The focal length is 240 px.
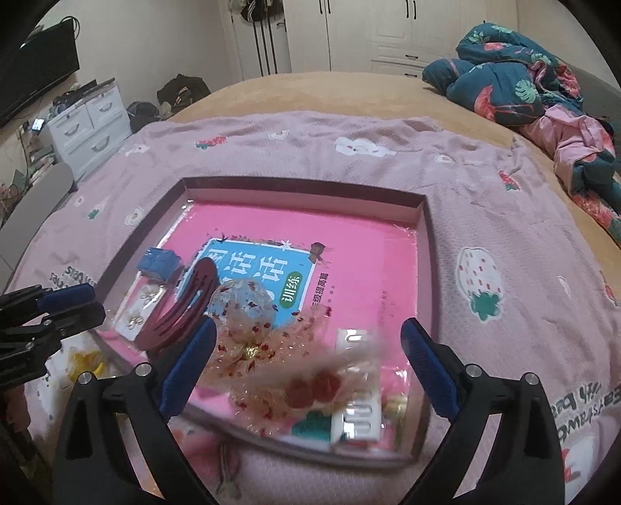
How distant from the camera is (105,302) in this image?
184mm

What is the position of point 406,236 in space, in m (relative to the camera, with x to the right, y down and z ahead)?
(0.100, -0.019, 0.229)

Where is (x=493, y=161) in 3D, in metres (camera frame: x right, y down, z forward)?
(0.328, -0.166, 0.304)

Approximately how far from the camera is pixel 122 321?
6.93 inches

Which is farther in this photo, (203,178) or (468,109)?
(468,109)

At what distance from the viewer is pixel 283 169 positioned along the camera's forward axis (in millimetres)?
314

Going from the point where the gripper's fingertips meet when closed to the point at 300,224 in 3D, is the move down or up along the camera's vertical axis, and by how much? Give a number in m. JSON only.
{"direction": "up", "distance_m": 0.069}

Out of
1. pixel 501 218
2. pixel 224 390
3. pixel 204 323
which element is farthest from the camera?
pixel 501 218

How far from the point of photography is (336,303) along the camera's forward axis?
189 millimetres

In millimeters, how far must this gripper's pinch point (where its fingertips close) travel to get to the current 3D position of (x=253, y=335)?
49

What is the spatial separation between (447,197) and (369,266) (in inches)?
5.90

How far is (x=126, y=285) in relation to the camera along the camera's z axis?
0.21 metres

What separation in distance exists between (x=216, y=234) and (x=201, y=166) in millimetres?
172

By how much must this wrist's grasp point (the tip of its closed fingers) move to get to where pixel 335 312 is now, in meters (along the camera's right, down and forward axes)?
(0.020, 0.008, 0.055)

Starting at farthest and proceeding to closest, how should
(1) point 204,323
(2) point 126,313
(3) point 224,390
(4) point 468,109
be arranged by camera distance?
(4) point 468,109 → (2) point 126,313 → (3) point 224,390 → (1) point 204,323

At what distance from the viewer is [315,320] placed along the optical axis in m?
0.16

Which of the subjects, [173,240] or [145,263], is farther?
[173,240]

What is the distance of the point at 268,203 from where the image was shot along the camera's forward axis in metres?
0.27

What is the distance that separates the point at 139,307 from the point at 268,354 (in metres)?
0.14

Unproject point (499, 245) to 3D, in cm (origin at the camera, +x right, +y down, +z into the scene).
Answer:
(20.4, -1.0, 19.4)

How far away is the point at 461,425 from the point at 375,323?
0.13m

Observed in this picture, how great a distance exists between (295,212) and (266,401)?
0.645ft

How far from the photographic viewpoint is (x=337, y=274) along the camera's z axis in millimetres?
207

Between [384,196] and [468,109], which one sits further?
[468,109]

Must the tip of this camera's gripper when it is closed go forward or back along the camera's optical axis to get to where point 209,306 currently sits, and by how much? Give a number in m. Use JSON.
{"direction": "forward", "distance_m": 0.036}

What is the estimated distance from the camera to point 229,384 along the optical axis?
0.14 m

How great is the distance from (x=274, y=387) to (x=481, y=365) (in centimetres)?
15.3
